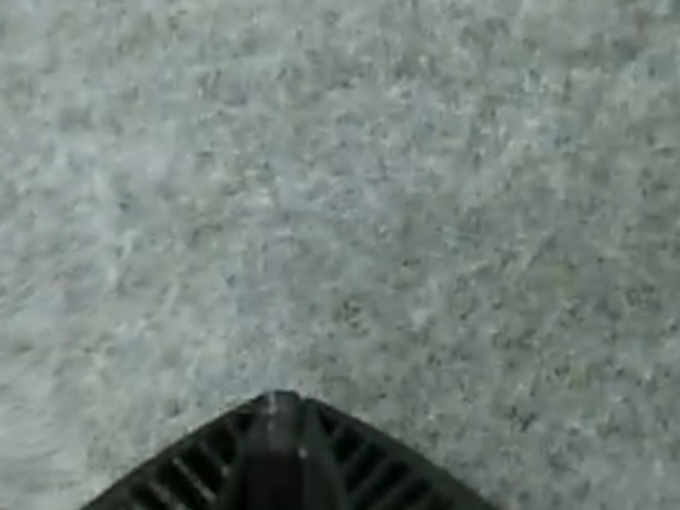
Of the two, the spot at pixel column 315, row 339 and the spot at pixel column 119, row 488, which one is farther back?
spot at pixel column 315, row 339
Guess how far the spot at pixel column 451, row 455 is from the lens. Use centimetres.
14
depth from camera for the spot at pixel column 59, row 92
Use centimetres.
15
